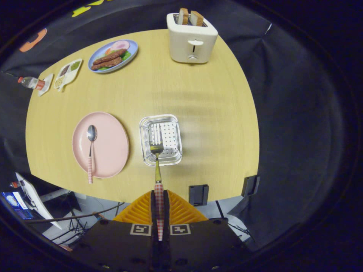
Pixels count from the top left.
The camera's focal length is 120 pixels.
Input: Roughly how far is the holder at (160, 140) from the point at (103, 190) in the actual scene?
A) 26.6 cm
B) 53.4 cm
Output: A
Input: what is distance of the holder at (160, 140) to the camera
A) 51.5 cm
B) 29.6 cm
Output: B
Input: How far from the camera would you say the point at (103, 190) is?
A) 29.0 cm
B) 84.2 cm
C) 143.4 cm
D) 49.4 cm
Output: A
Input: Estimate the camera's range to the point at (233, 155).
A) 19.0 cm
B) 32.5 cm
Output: B
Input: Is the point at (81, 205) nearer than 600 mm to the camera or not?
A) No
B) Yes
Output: A
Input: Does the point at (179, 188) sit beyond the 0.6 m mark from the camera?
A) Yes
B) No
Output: B
